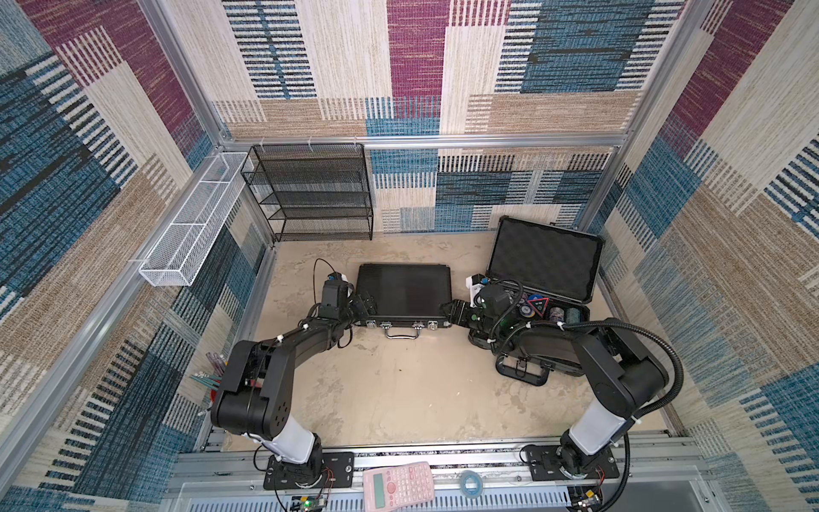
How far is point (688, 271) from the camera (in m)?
0.78
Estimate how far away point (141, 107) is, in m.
0.68
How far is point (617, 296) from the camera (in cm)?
106.1
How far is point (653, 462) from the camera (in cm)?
76.7
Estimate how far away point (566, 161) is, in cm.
104.4
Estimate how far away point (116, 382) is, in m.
0.62
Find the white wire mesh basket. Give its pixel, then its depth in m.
(177, 256), 0.719 m
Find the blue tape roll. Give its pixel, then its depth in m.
(476, 476), 0.727 m
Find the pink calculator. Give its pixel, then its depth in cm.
(393, 489), 71.2 cm
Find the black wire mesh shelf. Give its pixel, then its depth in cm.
(306, 191), 111.8 cm
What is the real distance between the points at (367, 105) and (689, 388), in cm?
109.6
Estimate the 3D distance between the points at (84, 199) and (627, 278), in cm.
132.5
